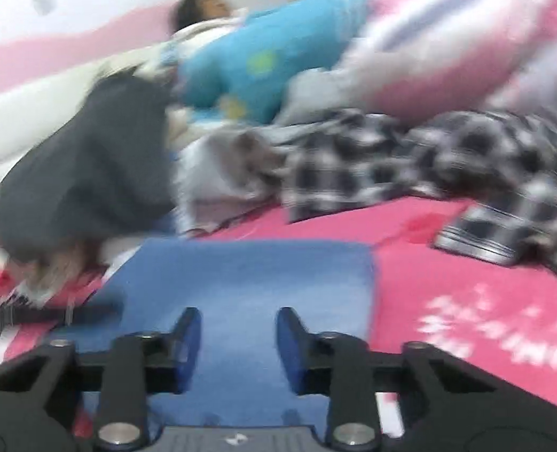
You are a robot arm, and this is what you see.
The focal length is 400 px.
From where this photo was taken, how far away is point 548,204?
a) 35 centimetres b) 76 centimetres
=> a
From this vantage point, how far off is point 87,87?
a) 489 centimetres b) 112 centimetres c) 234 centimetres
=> b
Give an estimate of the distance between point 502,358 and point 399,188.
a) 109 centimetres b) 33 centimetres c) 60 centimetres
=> b
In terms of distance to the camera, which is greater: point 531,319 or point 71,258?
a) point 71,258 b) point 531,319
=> a
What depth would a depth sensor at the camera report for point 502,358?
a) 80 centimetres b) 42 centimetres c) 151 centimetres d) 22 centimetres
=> d
